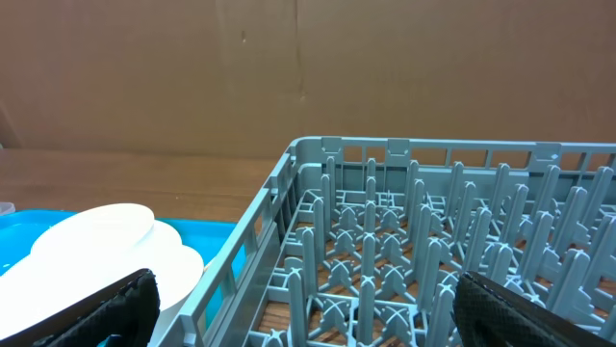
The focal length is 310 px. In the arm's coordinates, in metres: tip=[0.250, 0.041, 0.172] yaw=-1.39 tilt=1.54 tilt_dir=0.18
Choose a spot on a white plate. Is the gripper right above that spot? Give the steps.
White plate: pixel (106, 246)
Going straight down, the gripper lands: below the image
Error right in the image ~ -0.221 m
Error up in the image ~ 0.193 m
Image right, in the arm's axes = (cos(yaw), sin(yaw)) = (cos(-1.39), sin(-1.39)) = (0.180, -0.984)
Image up, in the arm's axes = (-sin(yaw), cos(yaw)) = (0.984, 0.180)
Move = error right * image right + error up * image up = -0.221 * (0.180, -0.984) + 0.193 * (0.984, 0.180) = (0.150, 0.252) m
Target = tip + move = (0.250, 0.041) + (0.150, 0.252) = (0.400, 0.293) m
Length of the move = sqrt(0.150**2 + 0.252**2) = 0.293 m
Lined up (within 0.02 m)? 0.293 >= 0.02, so no
